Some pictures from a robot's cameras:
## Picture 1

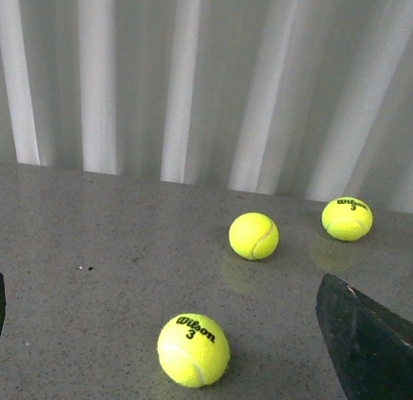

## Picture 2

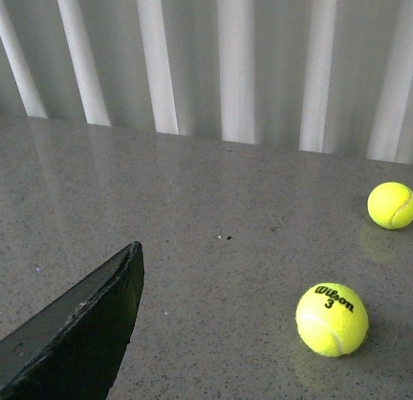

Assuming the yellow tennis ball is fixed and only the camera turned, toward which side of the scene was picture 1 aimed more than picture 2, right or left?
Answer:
right
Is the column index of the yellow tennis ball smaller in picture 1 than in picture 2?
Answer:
yes
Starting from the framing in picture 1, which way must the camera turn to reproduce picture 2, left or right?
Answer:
left
